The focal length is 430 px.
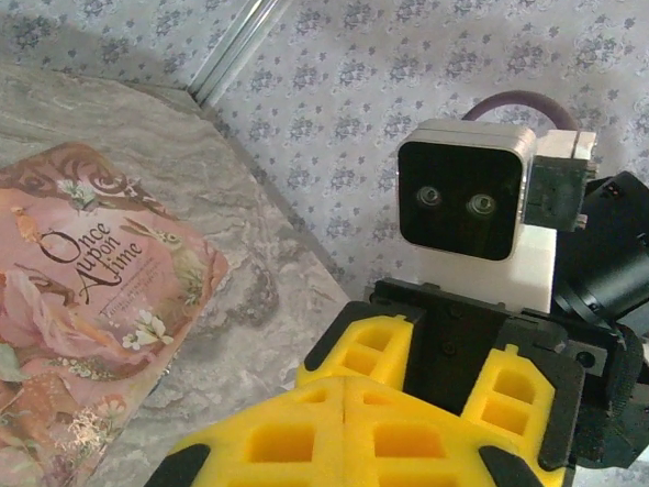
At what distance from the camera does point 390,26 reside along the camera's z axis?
0.661 meters

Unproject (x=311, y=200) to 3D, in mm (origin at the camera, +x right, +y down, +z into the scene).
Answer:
(-23, -78, 782)

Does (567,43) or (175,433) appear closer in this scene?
(175,433)

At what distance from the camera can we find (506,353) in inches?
5.17

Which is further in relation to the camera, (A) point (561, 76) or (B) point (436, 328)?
(A) point (561, 76)

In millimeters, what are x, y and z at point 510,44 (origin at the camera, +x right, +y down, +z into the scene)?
(263, -282, 596)

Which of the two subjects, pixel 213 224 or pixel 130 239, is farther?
pixel 213 224

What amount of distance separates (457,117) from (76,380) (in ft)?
1.934

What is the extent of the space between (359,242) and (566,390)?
64.2 cm

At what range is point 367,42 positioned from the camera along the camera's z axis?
681 mm

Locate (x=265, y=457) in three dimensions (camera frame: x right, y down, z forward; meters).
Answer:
(-0.010, 0.036, 0.072)

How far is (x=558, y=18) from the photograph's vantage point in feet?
1.855

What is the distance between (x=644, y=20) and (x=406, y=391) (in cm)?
62.3

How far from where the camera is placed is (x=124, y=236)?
356 millimetres

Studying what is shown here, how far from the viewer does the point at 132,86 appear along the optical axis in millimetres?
657

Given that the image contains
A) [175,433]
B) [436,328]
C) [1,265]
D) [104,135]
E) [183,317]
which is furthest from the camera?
[104,135]

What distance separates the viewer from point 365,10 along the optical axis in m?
0.672

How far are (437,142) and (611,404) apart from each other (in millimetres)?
110

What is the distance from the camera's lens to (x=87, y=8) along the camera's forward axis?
0.540 meters

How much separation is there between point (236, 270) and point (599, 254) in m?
0.440

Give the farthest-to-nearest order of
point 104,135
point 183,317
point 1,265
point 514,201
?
point 104,135
point 183,317
point 1,265
point 514,201

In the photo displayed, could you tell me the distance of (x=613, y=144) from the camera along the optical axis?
0.568 meters

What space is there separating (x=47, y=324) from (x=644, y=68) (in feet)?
2.295
